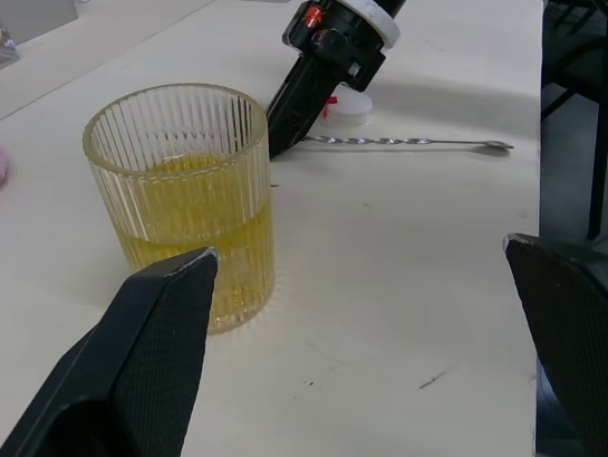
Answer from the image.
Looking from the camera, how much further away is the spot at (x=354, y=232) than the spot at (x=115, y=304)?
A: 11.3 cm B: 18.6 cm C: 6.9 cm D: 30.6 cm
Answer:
B: 18.6 cm
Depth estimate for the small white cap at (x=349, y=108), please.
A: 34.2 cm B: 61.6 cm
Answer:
A: 34.2 cm
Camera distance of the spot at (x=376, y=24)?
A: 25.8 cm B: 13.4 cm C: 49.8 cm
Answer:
A: 25.8 cm
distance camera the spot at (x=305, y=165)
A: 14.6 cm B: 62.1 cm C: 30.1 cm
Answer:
C: 30.1 cm
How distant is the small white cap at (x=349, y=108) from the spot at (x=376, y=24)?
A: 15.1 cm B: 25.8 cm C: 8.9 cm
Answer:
C: 8.9 cm
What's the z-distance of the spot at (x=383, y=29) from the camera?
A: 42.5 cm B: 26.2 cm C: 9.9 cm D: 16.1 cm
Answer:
B: 26.2 cm
